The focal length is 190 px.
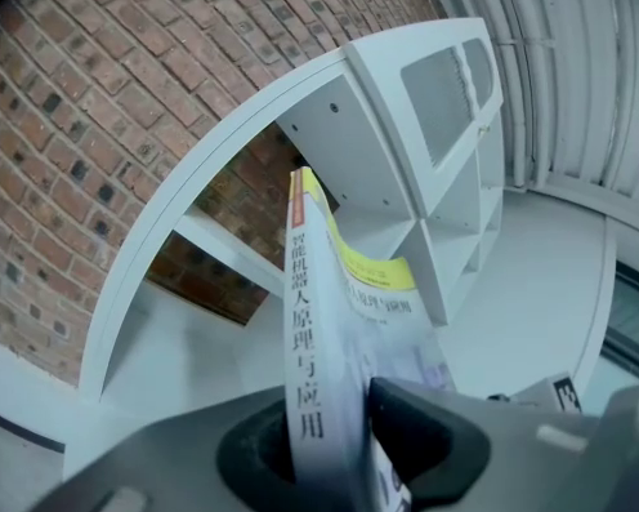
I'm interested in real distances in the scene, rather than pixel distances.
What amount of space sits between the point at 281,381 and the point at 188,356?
0.194 metres

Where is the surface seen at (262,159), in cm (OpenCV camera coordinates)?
(-14.2, -23.7, 45.8)

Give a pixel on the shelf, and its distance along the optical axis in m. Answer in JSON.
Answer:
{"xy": [427, 108], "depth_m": 0.281}

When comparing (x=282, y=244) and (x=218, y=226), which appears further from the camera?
(x=282, y=244)

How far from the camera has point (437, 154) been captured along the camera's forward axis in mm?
320

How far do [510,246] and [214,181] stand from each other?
1.506m

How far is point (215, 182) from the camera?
420 mm

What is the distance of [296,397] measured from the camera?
6.0 centimetres

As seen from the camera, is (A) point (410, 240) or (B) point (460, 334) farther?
(B) point (460, 334)

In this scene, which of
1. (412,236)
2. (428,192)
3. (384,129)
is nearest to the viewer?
(384,129)

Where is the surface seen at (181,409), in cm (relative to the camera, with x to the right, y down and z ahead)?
(-21.8, 21.9, 21.1)

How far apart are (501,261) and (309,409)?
134.4 centimetres

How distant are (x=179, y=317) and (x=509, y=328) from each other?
1.267m

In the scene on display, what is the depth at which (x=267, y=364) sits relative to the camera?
1.146ft

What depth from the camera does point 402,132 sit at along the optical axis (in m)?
0.240

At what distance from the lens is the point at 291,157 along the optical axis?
1.615 ft

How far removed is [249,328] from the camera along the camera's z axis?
1.494 ft

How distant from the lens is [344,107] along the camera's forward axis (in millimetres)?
236
